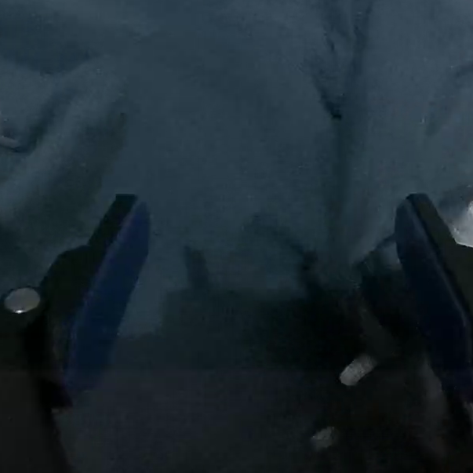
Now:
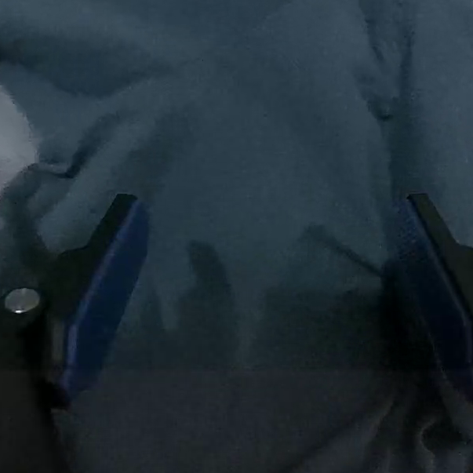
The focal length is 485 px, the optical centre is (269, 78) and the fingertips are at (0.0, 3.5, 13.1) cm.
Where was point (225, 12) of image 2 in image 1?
out of view
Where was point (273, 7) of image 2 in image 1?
out of view
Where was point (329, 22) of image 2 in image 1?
[287, 14]
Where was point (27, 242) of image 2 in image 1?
out of view
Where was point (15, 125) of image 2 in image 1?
out of view
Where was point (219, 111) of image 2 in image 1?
[172, 95]
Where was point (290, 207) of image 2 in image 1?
[239, 195]
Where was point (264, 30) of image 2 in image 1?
[223, 18]
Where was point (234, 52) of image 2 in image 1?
[191, 36]
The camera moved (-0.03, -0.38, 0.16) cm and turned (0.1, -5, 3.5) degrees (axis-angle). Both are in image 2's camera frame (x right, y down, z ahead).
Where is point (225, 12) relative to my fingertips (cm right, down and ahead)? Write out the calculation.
In image 1: out of view, so can't triangulate
Estimated depth ≈ 17.9 cm
Right of the camera = (x - centre x) * depth / focal length = (225 - 269) * 17.9 / 485 = -1.6 cm
Down from the camera = (y - centre y) * depth / focal length = (12 - 78) * 17.9 / 485 = -2.4 cm
Offset = (right, down, depth) - fingertips = (-1.6, -2.4, 17.9) - (0.0, 3.5, 13.1) = (-1.6, -5.9, 4.8) cm
Would the fingertips close on that exact spot? no
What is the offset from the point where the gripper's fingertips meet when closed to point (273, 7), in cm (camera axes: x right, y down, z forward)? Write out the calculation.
In image 1: out of view, so can't triangulate
Estimated depth ≈ 18.8 cm
Right of the camera = (x - centre x) * depth / focal length = (273 - 269) * 18.8 / 485 = 0.2 cm
Down from the camera = (y - centre y) * depth / focal length = (7 - 78) * 18.8 / 485 = -2.8 cm
Offset = (right, down, depth) - fingertips = (0.2, -2.8, 18.8) - (0.0, 3.5, 13.1) = (0.2, -6.3, 5.7) cm
Would the fingertips close on that exact spot? no
